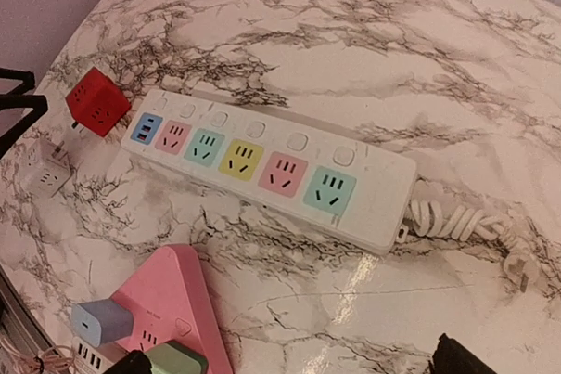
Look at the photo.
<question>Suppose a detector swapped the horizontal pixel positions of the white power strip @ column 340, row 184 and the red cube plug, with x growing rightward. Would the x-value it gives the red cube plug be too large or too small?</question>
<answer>Too large</answer>
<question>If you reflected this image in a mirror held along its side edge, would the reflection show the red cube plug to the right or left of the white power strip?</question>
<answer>Right</answer>
